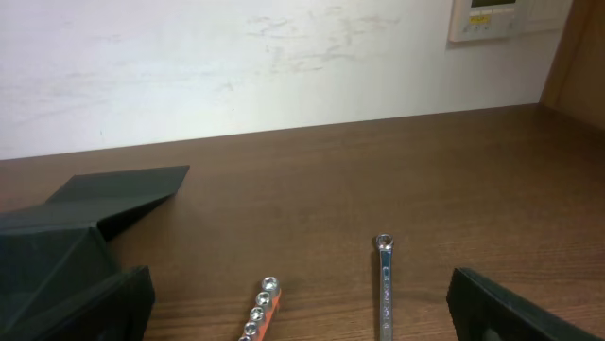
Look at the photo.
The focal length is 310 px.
Would the gripper have to move left or right to meet the wrench? Return JSON. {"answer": "right"}
What's the approach distance from the fingertips to the wrench? Measure in centimeters. Return JSON. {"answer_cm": 20}
